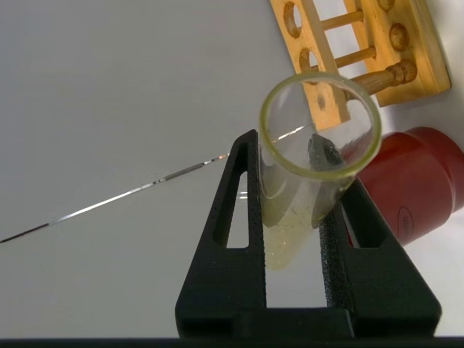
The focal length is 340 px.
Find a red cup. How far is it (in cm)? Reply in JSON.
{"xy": [416, 178], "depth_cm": 22.2}
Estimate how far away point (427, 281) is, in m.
0.337
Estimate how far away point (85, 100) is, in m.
0.378
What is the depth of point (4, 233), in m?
0.361
